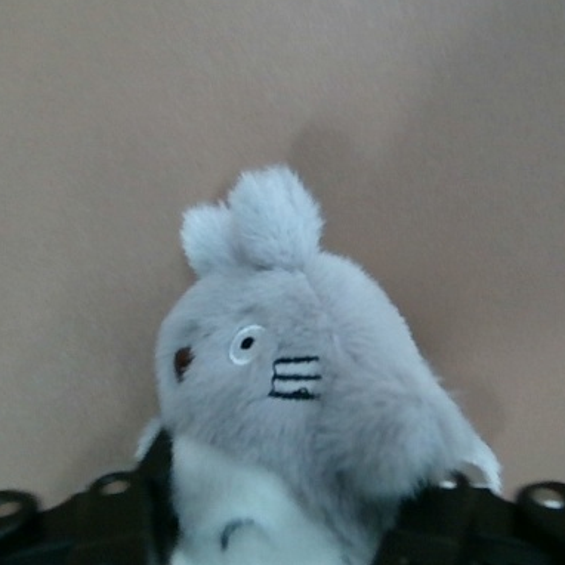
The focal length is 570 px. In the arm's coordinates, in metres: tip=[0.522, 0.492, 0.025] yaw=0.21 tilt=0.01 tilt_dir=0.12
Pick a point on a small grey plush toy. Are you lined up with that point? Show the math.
Small grey plush toy: pixel (298, 395)
Going straight down, the gripper lands at: (292, 428)
Error right in the picture ≈ 0.003 m
Error up in the picture ≈ 0.026 m
Picture right, in the arm's axes = (cos(yaw), sin(yaw)) = (cos(0.21), sin(0.21)) = (0.978, 0.208)
Picture up, in the arm's axes = (-sin(yaw), cos(yaw)) = (-0.208, 0.978)
Move = error right × picture right + error up × picture up = 0.003 × (0.978, 0.208) + 0.026 × (-0.208, 0.978) = (-0.002, 0.026) m
Target = tip + move = (0.522, 0.492) + (-0.002, 0.026) = (0.520, 0.518) m
Length of the move = √((-0.002)² + 0.026²) = 0.026 m
Lined up (within 0.02 m)? 0.026 ≥ 0.02, so no
